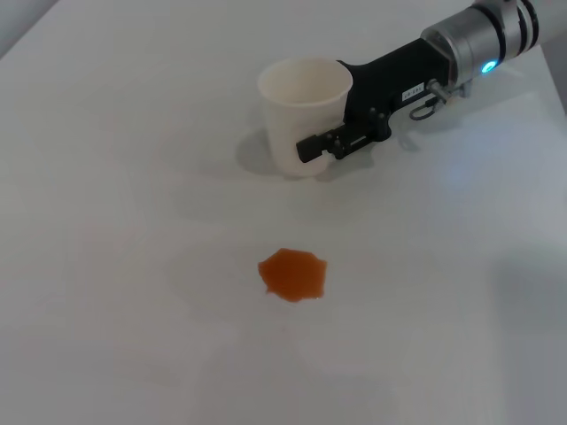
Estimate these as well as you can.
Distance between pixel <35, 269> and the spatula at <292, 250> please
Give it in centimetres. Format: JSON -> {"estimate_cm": null}
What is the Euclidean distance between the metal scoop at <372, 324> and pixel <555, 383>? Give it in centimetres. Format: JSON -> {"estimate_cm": null}
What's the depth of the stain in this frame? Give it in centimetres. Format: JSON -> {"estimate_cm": 39.1}
